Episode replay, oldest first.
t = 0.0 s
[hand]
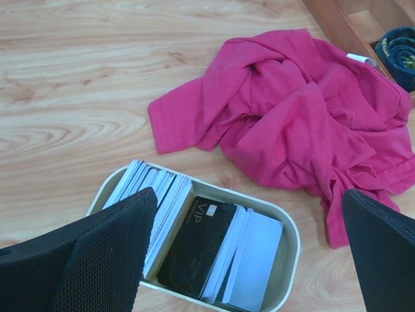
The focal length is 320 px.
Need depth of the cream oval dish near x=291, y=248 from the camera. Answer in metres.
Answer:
around 0.295m
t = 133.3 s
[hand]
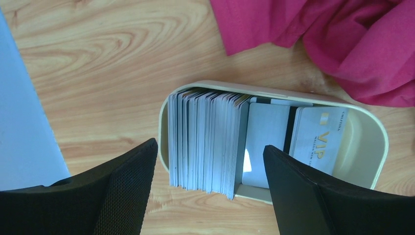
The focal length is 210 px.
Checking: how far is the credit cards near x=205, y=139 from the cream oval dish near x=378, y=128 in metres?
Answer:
around 0.133m
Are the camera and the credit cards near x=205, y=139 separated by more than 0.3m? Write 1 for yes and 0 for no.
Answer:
0
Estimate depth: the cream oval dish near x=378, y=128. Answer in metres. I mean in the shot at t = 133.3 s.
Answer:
around 0.160m
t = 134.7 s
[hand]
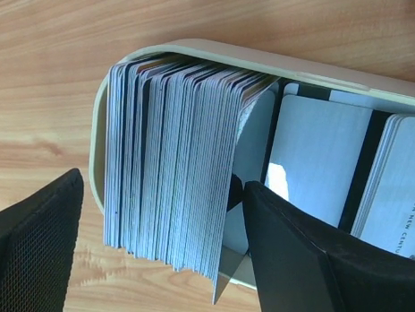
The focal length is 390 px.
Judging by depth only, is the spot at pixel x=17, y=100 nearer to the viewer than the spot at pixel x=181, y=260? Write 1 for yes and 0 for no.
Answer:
0
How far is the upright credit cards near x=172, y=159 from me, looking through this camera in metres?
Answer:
around 0.135m
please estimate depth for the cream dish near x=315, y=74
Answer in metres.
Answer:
around 0.142m
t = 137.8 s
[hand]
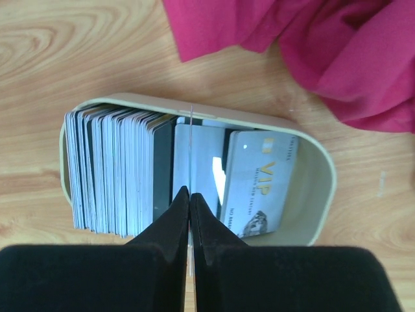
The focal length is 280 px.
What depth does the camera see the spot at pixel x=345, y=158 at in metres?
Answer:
around 0.218m
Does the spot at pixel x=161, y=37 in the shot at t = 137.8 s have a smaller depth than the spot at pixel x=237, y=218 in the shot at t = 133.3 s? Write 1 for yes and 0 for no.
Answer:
1
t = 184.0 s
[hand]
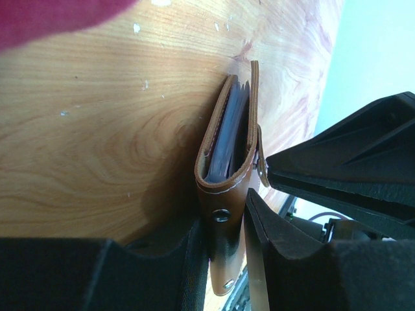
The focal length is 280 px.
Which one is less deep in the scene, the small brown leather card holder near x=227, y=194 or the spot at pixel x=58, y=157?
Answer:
the spot at pixel x=58, y=157
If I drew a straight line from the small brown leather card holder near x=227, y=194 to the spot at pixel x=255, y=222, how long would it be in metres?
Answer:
around 0.015m
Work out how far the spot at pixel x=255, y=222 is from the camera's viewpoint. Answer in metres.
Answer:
around 0.098m
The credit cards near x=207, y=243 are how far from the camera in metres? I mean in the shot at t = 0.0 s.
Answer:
around 0.299m
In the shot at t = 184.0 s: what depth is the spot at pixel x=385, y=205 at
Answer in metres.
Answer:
around 0.132m
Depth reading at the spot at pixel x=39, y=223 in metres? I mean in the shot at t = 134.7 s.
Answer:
around 0.097m
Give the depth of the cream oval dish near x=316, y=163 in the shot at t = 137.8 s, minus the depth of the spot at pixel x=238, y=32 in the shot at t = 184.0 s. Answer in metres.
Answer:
0.062m
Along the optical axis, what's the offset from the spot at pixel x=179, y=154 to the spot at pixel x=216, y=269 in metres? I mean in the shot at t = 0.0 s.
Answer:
around -0.084m
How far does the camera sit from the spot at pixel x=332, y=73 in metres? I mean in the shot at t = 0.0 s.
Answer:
around 0.357m
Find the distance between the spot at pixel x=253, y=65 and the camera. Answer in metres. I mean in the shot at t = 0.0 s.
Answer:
around 0.375m
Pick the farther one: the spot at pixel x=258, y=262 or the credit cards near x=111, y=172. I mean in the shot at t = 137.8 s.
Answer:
the credit cards near x=111, y=172
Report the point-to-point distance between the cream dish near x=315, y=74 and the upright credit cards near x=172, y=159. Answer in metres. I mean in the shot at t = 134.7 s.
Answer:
around 0.059m
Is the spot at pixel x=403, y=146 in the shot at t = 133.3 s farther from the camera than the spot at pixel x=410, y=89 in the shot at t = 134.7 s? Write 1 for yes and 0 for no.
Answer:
1
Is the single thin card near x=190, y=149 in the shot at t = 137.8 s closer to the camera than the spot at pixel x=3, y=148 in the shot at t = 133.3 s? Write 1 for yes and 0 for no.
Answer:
1
